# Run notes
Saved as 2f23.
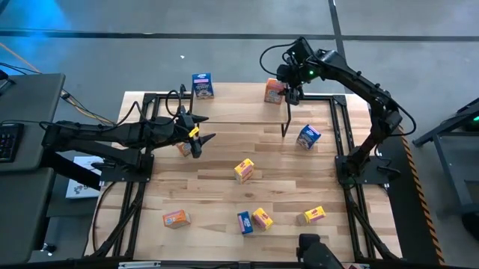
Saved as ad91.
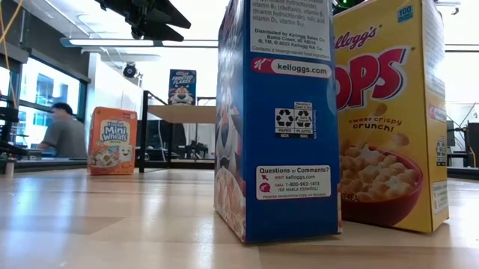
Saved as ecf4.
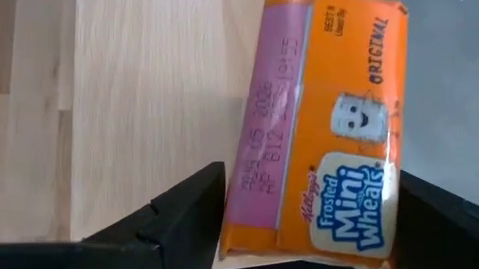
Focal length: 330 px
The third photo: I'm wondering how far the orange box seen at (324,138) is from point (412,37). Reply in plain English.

The segment joining point (412,37) and the orange box seen at (324,138) has a length of 1504 mm.

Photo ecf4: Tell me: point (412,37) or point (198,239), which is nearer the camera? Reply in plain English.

Of point (412,37) and point (198,239), the one in front from the camera's view is point (198,239).

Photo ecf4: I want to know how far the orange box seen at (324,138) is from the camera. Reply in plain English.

The camera is separated from the orange box seen at (324,138) by 80 mm.

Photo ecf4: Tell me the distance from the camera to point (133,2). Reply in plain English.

The camera's distance to point (133,2) comes out to 207 mm.

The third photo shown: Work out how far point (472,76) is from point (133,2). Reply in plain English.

Measured in 3D, the distance from point (472,76) to point (133,2) is 1568 mm.

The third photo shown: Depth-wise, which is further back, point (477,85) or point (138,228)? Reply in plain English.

Of point (477,85) and point (138,228), the camera is farther from point (477,85).

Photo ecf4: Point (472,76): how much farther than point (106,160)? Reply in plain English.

From the camera, point (472,76) is more distant than point (106,160) by 1126 mm.

